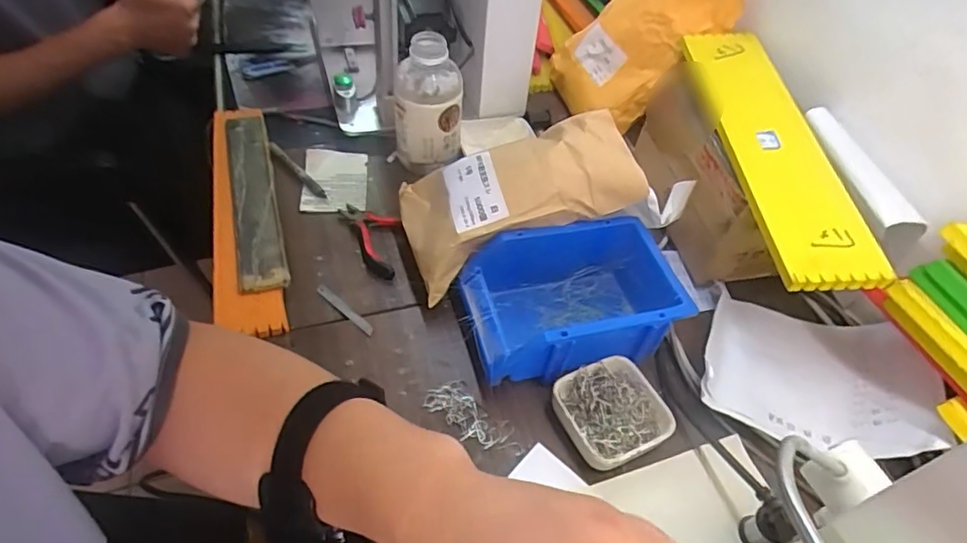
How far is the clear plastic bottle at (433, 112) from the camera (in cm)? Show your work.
Endpoints: (427, 31), (427, 173)
Actual size ≈ 16.1 cm
Size in pixels = 173 - 31 = 142 px
Focal length ≈ 570 px
Distance = focal length * actual size / size in pixels = 570 * 16.1 / 142 = 64.6 cm
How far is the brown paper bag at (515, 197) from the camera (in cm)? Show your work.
Endpoints: (411, 248), (623, 139)
Actual size ≈ 22.9 cm
Size in pixels = sqrt((623 - 411)^2 + (248 - 139)^2) = 238 px
Distance = focal length * actual size / size in pixels = 570 * 22.9 / 238 = 54.8 cm
